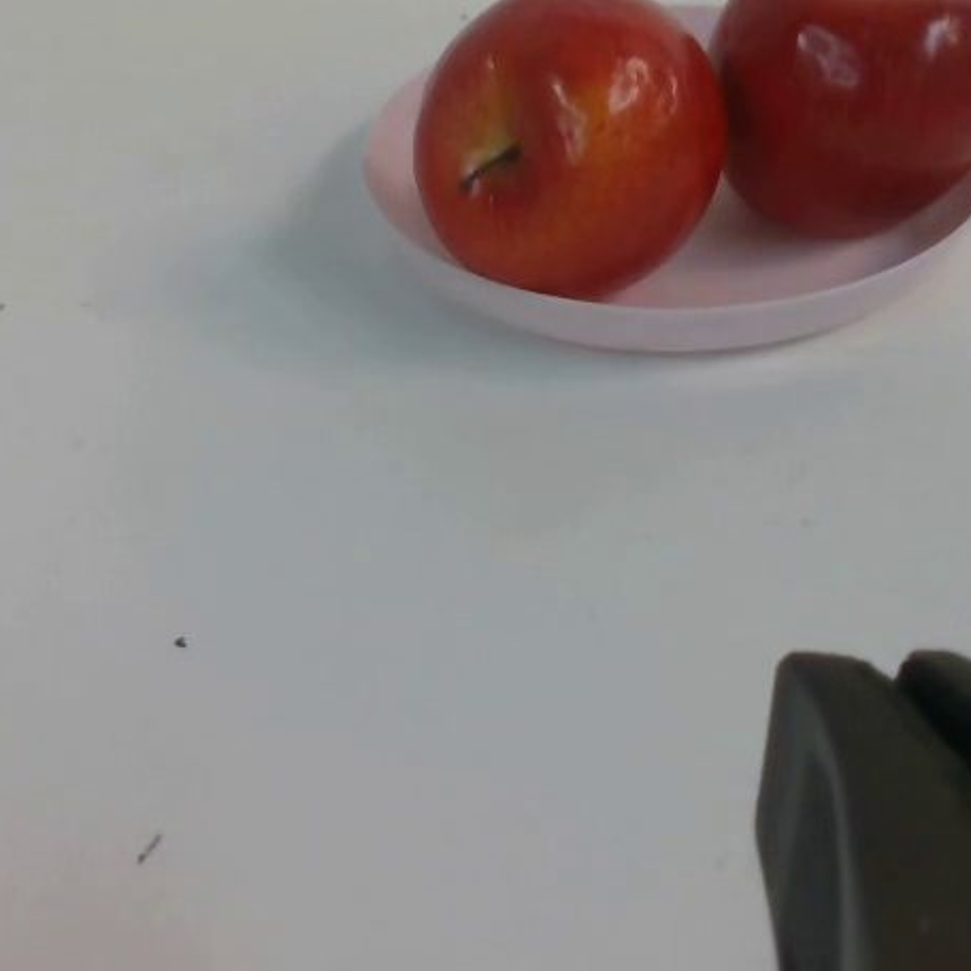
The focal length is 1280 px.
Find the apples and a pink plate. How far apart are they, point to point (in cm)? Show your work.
Apples: at (571, 137), depth ~ 30.5 cm
Pink plate: at (708, 309), depth ~ 31.9 cm
Difference across the image ~ 5.3 cm
Depth difference = 31.9 - 30.5 = 1.4 cm
Total distance = sqrt(difference across the image**2 + depth difference**2) = sqrt(5.3**2 + 1.4**2) = 5.5 cm
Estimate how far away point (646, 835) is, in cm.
24.1
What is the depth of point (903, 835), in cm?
7.8
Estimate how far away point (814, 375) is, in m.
0.334
